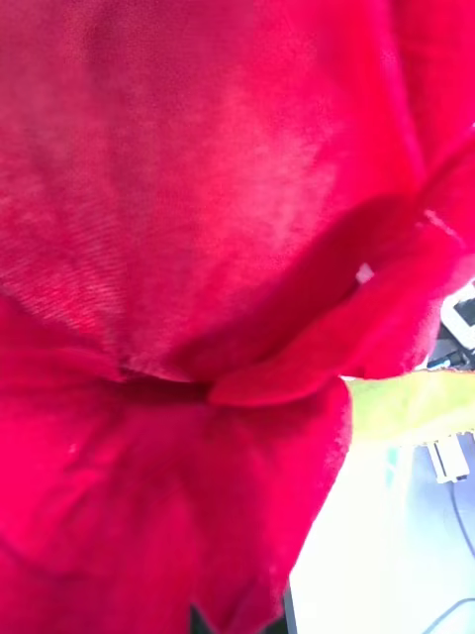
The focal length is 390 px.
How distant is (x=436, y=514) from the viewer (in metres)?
1.93

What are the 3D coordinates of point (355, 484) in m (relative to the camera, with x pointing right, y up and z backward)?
(0.169, -0.236, -0.542)

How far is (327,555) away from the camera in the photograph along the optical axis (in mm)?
463

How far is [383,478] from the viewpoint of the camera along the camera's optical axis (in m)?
0.58

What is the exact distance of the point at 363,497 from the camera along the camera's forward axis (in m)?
0.54

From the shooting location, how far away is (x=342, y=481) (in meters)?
0.53

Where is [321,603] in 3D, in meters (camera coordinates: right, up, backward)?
(0.096, -0.321, -0.430)

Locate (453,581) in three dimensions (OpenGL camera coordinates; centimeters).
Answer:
(102.3, -124.2, -179.9)

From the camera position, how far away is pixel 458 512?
201.8 centimetres

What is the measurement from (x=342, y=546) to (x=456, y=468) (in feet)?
6.19

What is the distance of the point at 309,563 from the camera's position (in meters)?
0.44

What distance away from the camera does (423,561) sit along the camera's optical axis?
5.800 feet

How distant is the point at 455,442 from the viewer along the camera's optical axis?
6.795ft
